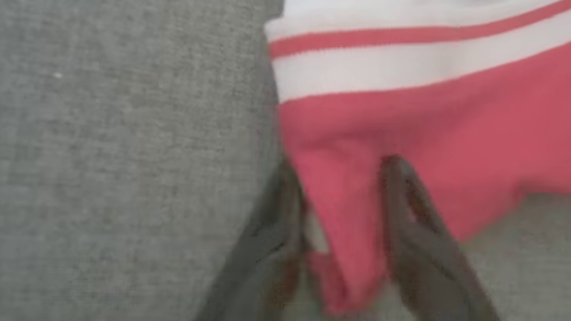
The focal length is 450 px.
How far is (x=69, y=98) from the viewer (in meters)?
0.091

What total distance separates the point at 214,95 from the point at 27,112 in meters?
0.035

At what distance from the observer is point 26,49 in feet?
0.297

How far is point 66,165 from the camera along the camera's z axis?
8.9 cm

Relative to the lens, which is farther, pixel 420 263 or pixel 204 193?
pixel 204 193

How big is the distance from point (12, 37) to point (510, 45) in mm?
116

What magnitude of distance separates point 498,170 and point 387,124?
0.033 m

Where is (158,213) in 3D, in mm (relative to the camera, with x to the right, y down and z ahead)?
(-25, 10, 93)

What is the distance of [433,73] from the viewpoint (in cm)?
10.4

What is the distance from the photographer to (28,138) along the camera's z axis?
3.48 inches

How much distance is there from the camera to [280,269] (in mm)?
76

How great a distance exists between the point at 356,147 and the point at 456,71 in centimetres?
3.4

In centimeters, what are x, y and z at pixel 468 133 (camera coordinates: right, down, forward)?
(4.7, -0.7, 11.0)

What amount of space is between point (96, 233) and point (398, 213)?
0.057 m

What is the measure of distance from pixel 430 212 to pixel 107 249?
0.061m

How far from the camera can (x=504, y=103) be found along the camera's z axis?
0.372ft

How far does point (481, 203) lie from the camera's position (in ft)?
0.347

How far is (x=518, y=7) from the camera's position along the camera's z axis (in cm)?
11.8

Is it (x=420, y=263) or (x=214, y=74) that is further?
(x=214, y=74)

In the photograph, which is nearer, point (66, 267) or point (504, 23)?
point (66, 267)

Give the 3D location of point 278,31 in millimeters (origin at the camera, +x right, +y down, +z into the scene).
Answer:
(-2, -28, 97)
